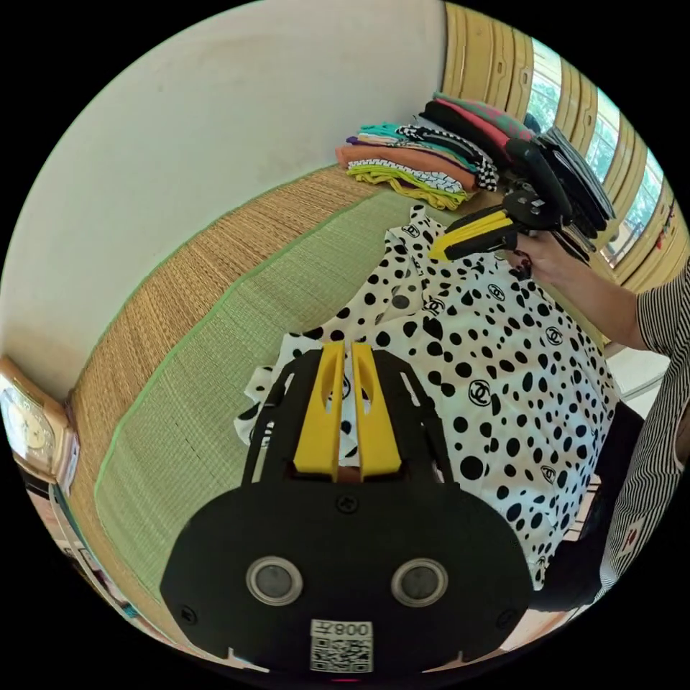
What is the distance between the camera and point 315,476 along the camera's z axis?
0.06 m

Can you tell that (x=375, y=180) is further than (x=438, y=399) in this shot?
Yes

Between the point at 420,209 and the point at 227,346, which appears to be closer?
the point at 227,346

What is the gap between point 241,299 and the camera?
267 mm

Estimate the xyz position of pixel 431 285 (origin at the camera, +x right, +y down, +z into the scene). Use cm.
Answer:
(12.5, -9.9, 28.1)

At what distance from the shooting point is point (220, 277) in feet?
0.93

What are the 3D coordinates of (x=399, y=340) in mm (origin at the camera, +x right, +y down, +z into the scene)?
(63, -14, 242)

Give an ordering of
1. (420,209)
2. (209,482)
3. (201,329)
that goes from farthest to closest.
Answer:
(420,209), (201,329), (209,482)

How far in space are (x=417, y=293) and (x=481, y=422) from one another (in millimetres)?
191

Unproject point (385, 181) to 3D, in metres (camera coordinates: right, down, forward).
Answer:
(0.100, -0.453, 0.423)

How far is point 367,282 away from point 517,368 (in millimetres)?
244

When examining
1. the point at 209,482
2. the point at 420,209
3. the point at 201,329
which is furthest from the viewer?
the point at 420,209

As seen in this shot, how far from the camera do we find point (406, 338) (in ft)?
0.80

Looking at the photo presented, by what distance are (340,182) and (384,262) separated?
343 millimetres

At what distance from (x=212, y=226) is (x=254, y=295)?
27.3 centimetres

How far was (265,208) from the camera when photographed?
36.5cm

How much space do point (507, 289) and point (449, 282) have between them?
116mm

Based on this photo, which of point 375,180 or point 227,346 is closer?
point 227,346

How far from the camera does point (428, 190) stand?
0.35m

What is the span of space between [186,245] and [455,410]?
0.57 meters

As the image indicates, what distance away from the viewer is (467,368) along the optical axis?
22.4 cm

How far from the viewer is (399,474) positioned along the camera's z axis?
0.200 ft

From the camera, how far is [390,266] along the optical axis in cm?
28.7
